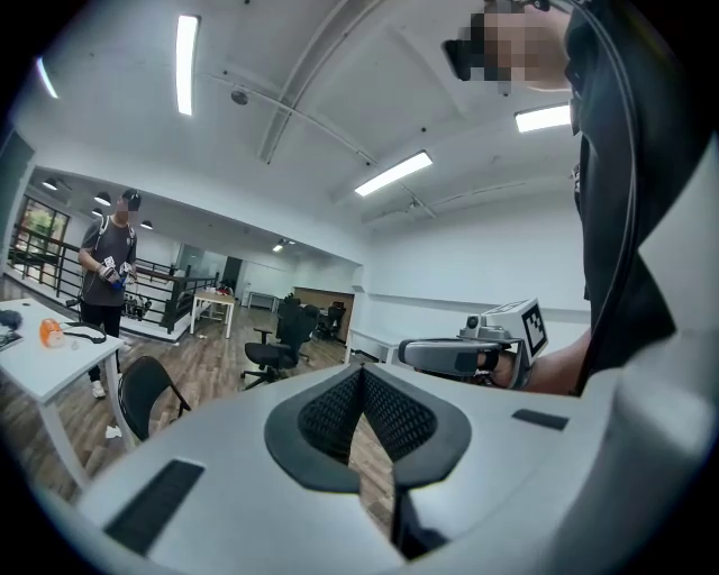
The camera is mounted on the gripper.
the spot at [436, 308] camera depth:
271 cm
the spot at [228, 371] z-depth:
172 cm
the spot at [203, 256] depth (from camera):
453 cm
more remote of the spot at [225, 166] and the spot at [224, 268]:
the spot at [224, 268]
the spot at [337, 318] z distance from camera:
456 cm
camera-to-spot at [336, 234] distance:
354 cm
